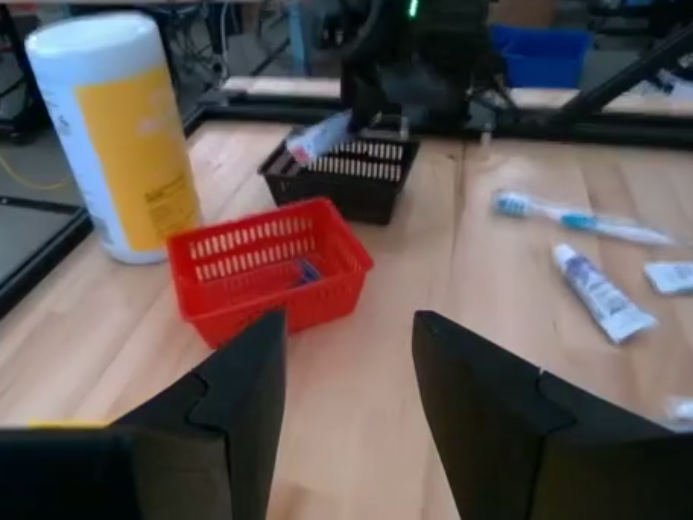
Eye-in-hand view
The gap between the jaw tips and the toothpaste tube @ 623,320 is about 36.2 centimetres.
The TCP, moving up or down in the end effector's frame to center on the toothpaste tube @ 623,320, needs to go 12.5 centimetres down.
